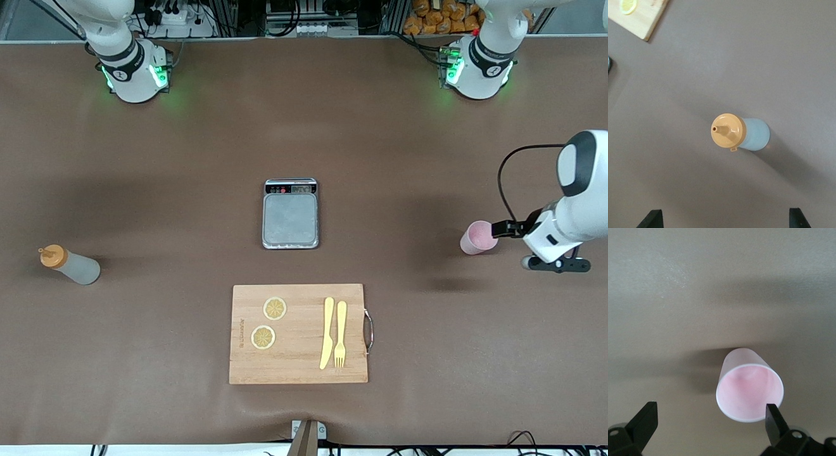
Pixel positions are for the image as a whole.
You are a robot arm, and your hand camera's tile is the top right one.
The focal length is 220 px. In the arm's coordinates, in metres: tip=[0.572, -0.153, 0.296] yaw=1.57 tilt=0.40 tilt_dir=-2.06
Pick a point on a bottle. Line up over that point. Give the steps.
Bottle: pixel (740, 133)
Where the gripper would land: (785, 171)
Offset right in the image ≈ -0.042 m
Offset up in the image ≈ 0.070 m
Image right, in the arm's axes = (cos(yaw), sin(yaw)) = (cos(1.57), sin(1.57)) = (0.001, 1.000)
Image up, in the arm's axes = (-sin(yaw), cos(yaw)) = (-1.000, 0.001)
Move = offset right × image right + offset up × image up = -0.042 × (0.001, 1.000) + 0.070 × (-1.000, 0.001) = (-0.070, -0.042) m
Target = tip + move = (0.572, -0.153) + (-0.070, -0.042) = (0.502, -0.195) m
Length of the move = √((-0.070)² + (-0.042)²) = 0.082 m
Already lined up (within 0.02 m)? 0.082 ≥ 0.02, so no
